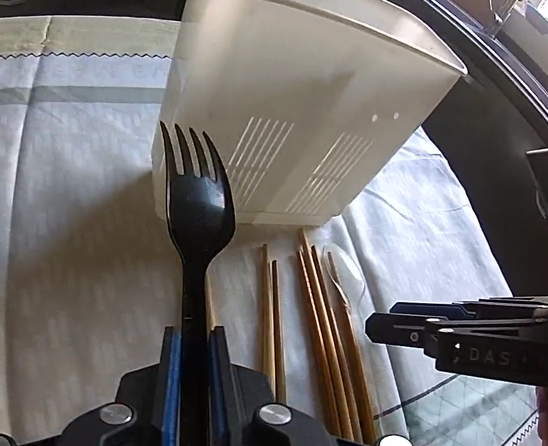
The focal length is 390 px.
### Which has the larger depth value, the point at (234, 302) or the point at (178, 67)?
The point at (234, 302).

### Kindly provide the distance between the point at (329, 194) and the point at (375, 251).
8.1 centimeters.

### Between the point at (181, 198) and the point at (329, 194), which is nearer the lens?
The point at (181, 198).

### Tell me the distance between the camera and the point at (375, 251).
30.5 centimeters.

